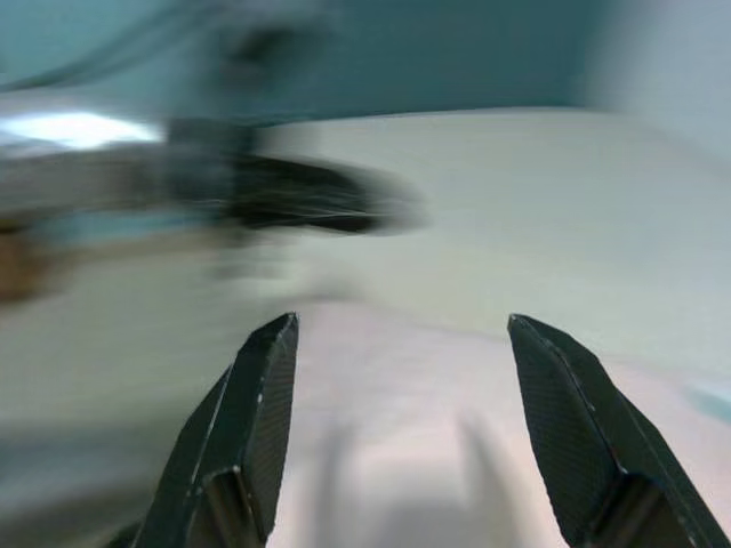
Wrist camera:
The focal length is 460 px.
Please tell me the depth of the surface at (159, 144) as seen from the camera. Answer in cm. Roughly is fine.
Roughly 23 centimetres from the viewpoint.

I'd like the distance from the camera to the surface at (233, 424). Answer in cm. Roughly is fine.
It's about 7 centimetres away.

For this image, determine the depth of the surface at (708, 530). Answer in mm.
I'd estimate 62 millimetres.

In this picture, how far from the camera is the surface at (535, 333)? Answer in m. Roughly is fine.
Maybe 0.10 metres.

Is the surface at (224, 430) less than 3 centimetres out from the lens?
No.

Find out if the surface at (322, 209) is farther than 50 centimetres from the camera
No.

